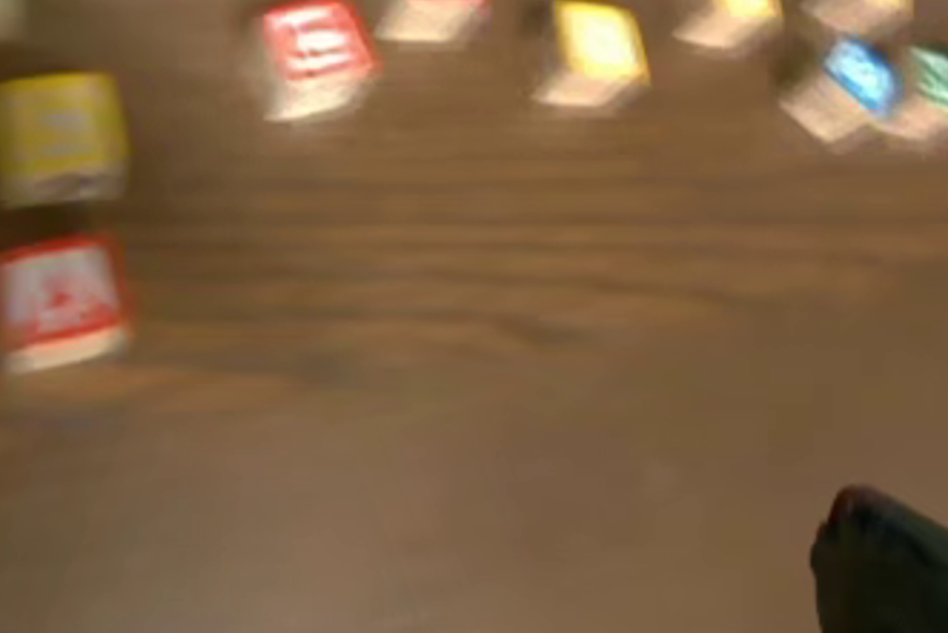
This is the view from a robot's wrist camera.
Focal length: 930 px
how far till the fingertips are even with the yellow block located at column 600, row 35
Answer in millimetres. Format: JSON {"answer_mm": 290}
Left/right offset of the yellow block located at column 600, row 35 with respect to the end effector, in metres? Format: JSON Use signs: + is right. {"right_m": 0.094}
